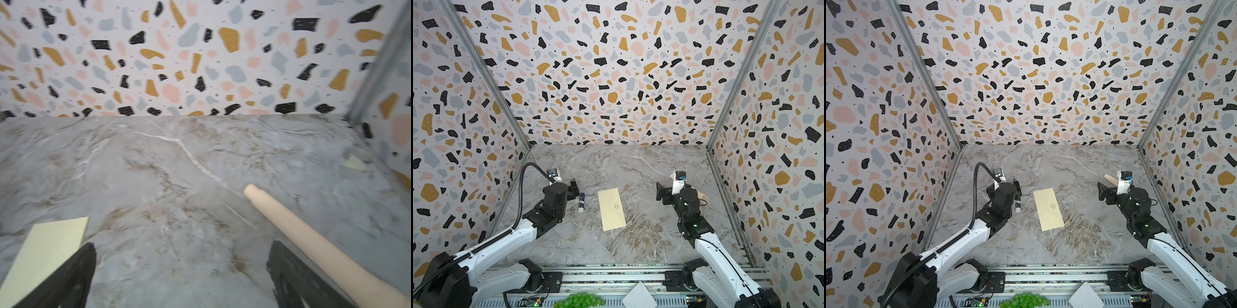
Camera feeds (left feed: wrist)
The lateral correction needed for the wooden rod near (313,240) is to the right.
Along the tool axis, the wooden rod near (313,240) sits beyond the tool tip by 10.4 cm.
